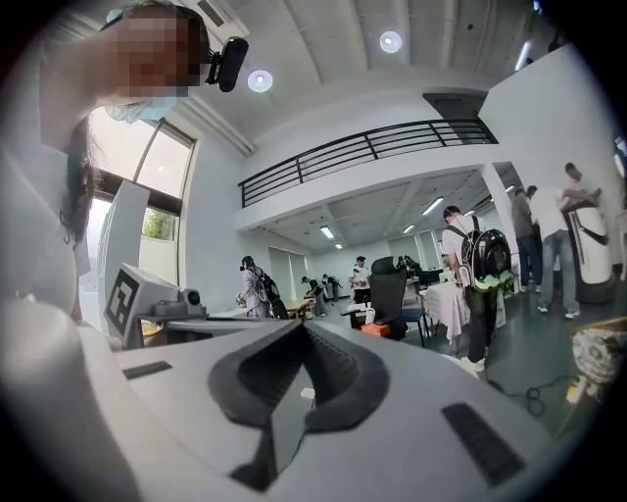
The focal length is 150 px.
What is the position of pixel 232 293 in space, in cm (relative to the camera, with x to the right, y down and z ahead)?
(-146.6, 84.8, 260.7)

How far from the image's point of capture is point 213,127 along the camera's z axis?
8.165 ft

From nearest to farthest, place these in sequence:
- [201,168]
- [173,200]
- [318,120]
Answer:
[173,200] < [201,168] < [318,120]

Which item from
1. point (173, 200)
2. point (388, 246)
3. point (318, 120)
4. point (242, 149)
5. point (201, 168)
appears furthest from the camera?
point (388, 246)

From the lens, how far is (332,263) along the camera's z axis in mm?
5050

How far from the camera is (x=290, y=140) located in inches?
121.96

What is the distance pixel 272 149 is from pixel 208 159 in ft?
5.14

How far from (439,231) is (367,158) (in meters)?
4.14

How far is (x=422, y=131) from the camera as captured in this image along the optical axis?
207.9 cm

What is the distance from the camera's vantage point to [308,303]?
421.7 cm

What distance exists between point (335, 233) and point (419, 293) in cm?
299.5

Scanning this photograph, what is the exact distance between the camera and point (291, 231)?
4523mm

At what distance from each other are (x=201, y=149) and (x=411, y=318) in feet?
14.82

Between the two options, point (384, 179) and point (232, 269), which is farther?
point (232, 269)

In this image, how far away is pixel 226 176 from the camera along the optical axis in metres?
3.00

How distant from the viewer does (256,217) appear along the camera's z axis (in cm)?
293.4

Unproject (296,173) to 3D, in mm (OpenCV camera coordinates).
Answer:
(-266, -1622, 2924)

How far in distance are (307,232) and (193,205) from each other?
10.807 ft

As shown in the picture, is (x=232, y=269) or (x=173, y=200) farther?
(x=232, y=269)

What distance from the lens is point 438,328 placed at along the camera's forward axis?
140.4 cm

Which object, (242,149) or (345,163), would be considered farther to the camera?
(242,149)

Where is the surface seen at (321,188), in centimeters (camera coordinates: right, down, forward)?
(22.8, -107.7, 250.2)

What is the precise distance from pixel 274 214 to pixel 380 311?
94.10 inches
